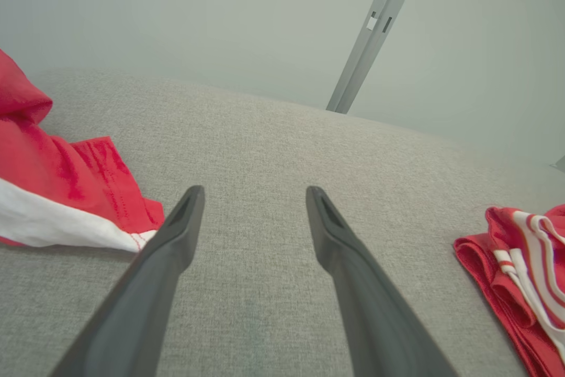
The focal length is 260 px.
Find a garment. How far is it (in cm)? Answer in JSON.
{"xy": [520, 259], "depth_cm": 18.3}
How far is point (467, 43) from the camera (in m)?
0.64
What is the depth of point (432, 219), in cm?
23.9
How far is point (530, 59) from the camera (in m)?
0.67
